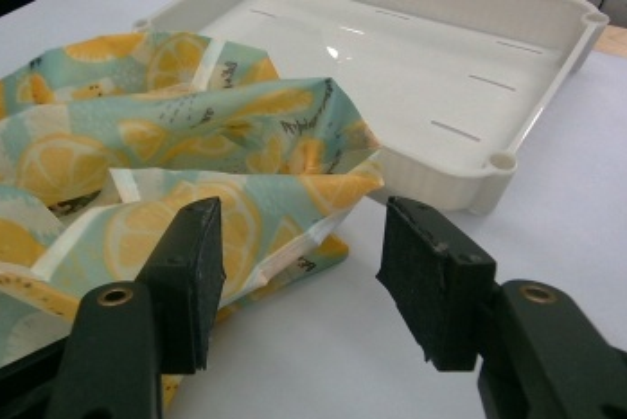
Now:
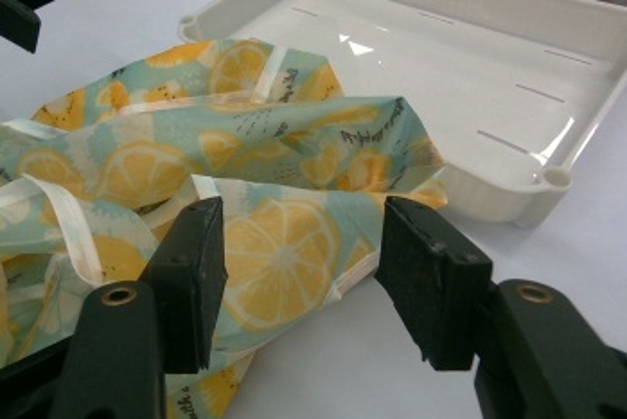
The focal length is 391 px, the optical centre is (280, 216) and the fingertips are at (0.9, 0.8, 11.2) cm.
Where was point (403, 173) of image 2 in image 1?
[339, 158]
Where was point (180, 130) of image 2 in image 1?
[98, 120]
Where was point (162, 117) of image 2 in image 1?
[79, 107]
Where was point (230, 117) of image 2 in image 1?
[152, 105]
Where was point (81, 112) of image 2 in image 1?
[3, 108]
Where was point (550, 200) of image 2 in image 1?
[499, 184]
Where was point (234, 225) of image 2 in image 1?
[140, 206]
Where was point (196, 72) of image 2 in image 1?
[131, 69]
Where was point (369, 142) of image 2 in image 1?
[306, 130]
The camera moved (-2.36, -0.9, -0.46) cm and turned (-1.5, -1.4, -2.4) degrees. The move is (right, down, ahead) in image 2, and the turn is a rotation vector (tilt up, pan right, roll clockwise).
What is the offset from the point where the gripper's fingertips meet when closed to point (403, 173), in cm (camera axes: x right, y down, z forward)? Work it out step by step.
Same point in image 1: (339, 158)
Lens distortion: small
Without the rotation = (339, 158) rotated by (1.5, 1.4, 2.4) degrees = (352, 150)
Disparity in x = 352 - 403 = -51 px
Pixels from centre = 352 - 280 = 72 px
Depth = (focal length * move right - pixels from centre * move ahead) / disparity = (391 * (-2.36) - 72 * (-0.46)) / (-51) = (-922.76 - (-33.12)) / (-51) = -889.64 / (-51) = 17.4 cm
Right of the camera = (x - centre x) * depth / focal length = (403 - 280) * 17.4 / 391 = 5.5 cm
Down from the camera = (y - centre y) * depth / focal length = (173 - 216) * 17.4 / 391 = -1.9 cm
From the fingertips = (right, down, depth) - fingertips = (5.5, -1.9, 17.4) - (0.9, 0.8, 11.2) = (4.6, -2.7, 6.2) cm
Between the fingers? no
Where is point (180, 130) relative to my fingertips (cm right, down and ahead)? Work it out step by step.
Same point in image 1: (98, 120)
Lens distortion: small
Without the rotation = (98, 120) rotated by (1.5, 1.4, 2.4) degrees = (113, 103)
Disparity in x = 113 - 180 = -67 px
Pixels from centre = 113 - 280 = -167 px
Depth = (focal length * move right - pixels from centre * move ahead) / disparity = (391 * (-2.36) - (-167) * (-0.46)) / (-67) = (-922.76 - 76.82) / (-67) = -999.58 / (-67) = 14.9 cm
Right of the camera = (x - centre x) * depth / focal length = (180 - 280) * 14.9 / 391 = -3.8 cm
Down from the camera = (y - centre y) * depth / focal length = (130 - 216) * 14.9 / 391 = -3.3 cm
From the fingertips = (right, down, depth) - fingertips = (-3.8, -3.3, 14.9) - (0.9, 0.8, 11.2) = (-4.7, -4.1, 3.7) cm
Between the fingers? no
